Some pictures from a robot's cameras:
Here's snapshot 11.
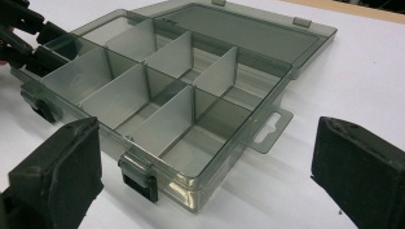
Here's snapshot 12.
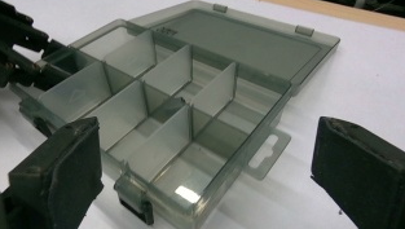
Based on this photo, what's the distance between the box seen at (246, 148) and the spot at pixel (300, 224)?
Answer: 6.0 centimeters
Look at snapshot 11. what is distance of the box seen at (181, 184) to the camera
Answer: 15.2 centimeters
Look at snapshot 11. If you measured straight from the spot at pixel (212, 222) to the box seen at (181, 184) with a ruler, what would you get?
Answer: 3.8 centimeters
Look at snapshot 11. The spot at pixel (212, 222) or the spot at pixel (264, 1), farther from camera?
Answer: the spot at pixel (264, 1)
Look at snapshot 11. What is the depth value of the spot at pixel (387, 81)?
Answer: 27.1 centimeters
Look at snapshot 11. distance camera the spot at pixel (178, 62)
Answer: 26.2 centimeters
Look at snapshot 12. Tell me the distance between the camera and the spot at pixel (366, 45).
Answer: 32.5 centimeters
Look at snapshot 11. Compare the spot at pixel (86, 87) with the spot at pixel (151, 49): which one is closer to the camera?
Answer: the spot at pixel (86, 87)
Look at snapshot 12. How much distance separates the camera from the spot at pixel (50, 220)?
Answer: 6.0 centimeters
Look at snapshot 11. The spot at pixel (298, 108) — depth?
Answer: 24.5 centimeters
